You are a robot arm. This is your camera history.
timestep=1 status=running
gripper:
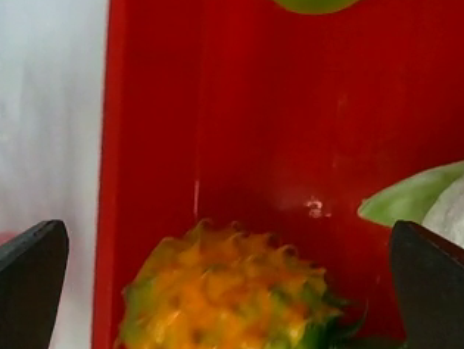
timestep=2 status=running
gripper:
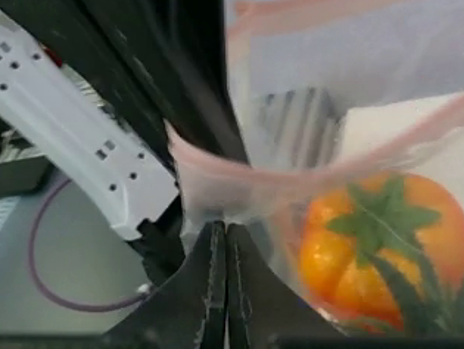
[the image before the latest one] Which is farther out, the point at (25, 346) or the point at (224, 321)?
The point at (224, 321)

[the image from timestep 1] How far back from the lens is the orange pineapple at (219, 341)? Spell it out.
Two hundred fifty-eight millimetres

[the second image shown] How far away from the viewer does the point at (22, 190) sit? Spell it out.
Eight hundred seventy-two millimetres

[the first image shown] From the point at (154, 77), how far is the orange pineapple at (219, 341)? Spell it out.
One hundred forty-one millimetres

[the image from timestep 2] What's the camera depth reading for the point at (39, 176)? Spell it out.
Eight hundred seventy-eight millimetres

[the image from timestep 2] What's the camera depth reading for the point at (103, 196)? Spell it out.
Four hundred fifty-six millimetres

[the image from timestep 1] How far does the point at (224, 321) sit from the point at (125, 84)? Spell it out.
One hundred twenty-seven millimetres

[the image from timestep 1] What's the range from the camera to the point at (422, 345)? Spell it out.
One hundred twenty-seven millimetres

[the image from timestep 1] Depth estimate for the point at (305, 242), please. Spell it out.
Three hundred forty-one millimetres

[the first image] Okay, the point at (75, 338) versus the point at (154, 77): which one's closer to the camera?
The point at (154, 77)

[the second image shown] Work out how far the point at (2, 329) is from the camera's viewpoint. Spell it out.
Six hundred ninety millimetres

